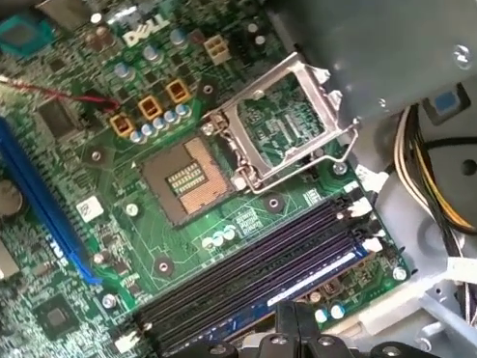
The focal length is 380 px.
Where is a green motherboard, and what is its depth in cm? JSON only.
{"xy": [164, 46], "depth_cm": 21.4}
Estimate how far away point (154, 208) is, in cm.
22.2
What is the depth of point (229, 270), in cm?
22.0
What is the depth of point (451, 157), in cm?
23.1
